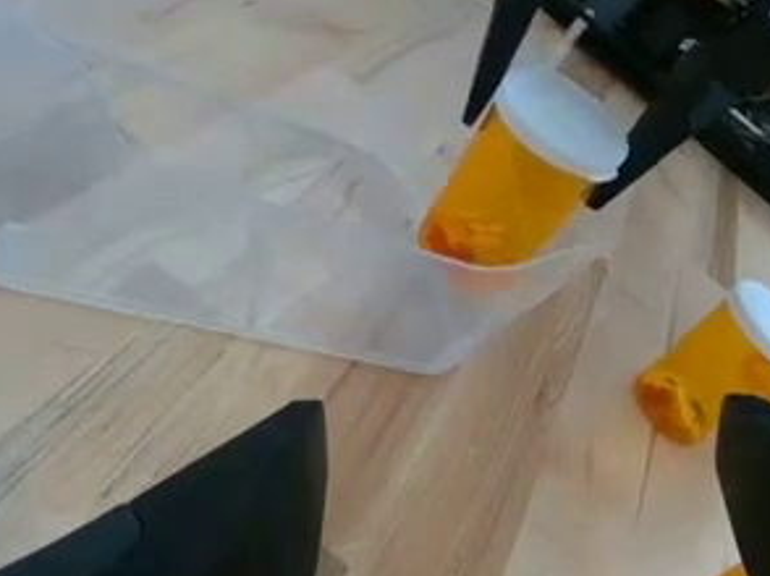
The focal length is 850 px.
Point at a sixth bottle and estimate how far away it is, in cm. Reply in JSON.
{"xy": [512, 181], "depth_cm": 25.8}
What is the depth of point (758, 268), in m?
0.590
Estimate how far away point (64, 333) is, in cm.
22.4
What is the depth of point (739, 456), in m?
0.100
